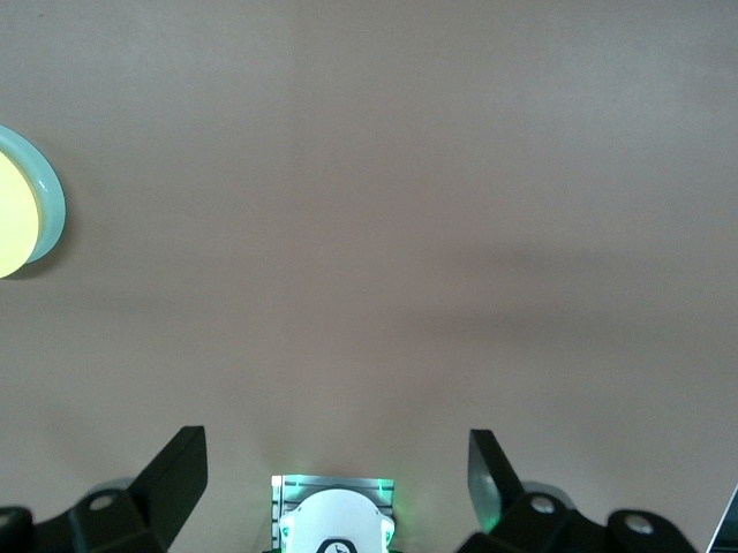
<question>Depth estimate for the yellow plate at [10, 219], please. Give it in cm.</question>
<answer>Roughly 53.3 cm.</answer>
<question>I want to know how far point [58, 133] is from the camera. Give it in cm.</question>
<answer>Roughly 53.6 cm.</answer>
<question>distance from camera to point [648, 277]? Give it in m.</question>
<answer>Roughly 0.615 m.</answer>
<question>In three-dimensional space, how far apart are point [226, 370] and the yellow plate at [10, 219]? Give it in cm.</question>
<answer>Roughly 32.4 cm.</answer>
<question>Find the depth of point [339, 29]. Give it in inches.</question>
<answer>Roughly 20.0 in.</answer>
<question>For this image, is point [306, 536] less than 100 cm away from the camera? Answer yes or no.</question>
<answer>Yes.</answer>
